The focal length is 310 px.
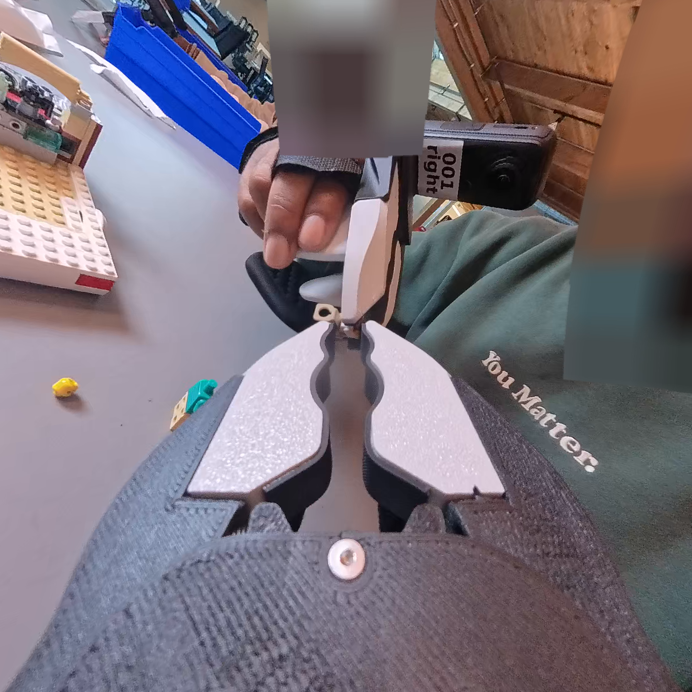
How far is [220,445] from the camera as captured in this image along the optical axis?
2.88 inches

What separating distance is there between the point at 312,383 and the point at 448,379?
0.041m

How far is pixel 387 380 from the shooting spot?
9.4cm

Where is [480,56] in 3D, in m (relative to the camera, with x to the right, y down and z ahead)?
(1.933, -4.165, 4.456)

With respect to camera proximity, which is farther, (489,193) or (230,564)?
(489,193)

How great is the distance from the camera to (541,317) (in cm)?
29.3

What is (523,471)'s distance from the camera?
6.8 cm

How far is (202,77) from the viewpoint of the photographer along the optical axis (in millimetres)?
664

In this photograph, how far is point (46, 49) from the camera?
1.161 feet

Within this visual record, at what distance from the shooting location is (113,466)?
0.137 m

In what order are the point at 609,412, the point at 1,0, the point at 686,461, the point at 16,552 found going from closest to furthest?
the point at 16,552 < the point at 686,461 < the point at 609,412 < the point at 1,0

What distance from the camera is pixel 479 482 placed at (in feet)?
0.215

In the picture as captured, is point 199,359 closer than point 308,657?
No

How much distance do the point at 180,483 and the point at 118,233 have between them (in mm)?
251

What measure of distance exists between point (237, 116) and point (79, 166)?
1.547ft

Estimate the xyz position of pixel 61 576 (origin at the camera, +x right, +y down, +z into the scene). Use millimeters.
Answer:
(-96, 78, 106)

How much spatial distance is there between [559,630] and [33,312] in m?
0.225

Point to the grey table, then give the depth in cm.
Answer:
(146, 200), 29.9 cm
